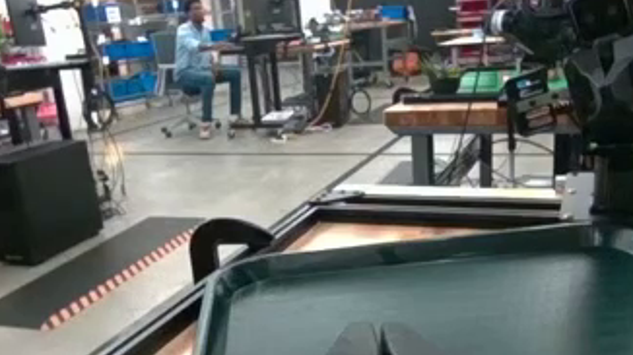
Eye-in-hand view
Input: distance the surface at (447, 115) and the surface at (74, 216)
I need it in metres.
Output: ~2.62 meters.
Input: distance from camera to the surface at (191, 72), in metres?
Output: ~5.88 meters.
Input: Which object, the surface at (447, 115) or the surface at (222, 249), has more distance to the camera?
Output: The surface at (447, 115).
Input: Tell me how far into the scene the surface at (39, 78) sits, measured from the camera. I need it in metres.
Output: ~4.10 meters.
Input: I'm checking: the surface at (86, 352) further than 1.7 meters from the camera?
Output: Yep.
